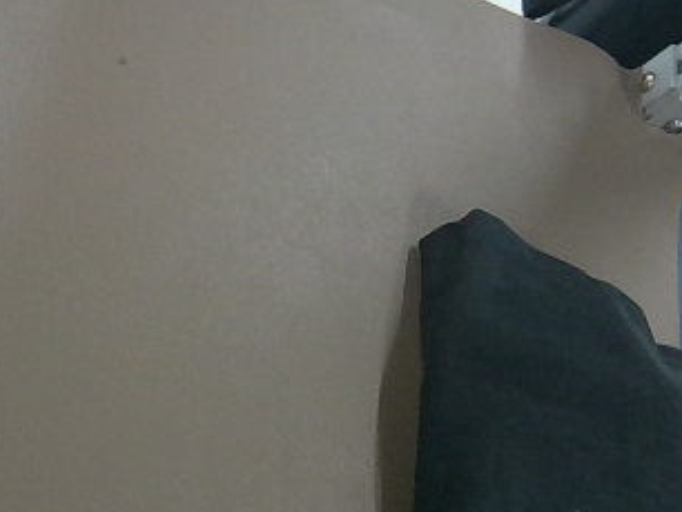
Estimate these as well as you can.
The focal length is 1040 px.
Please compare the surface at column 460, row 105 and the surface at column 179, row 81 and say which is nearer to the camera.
In the depth comparison of the surface at column 460, row 105 and the surface at column 179, row 81, the closer one is the surface at column 179, row 81.
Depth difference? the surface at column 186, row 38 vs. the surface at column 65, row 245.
The difference in camera distance, the surface at column 186, row 38 minus the surface at column 65, row 245, is 2.4 inches.
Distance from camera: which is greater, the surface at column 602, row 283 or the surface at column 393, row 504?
In this photo, of the surface at column 602, row 283 and the surface at column 393, row 504, the more distant one is the surface at column 602, row 283.
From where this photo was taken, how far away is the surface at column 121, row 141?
The distance from the camera to the surface at column 121, row 141 is 14.7 inches.
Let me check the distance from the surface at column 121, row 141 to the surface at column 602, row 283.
The segment joining the surface at column 121, row 141 and the surface at column 602, row 283 has a length of 8.3 inches.
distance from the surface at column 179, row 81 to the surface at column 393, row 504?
The surface at column 179, row 81 and the surface at column 393, row 504 are 7.0 inches apart.
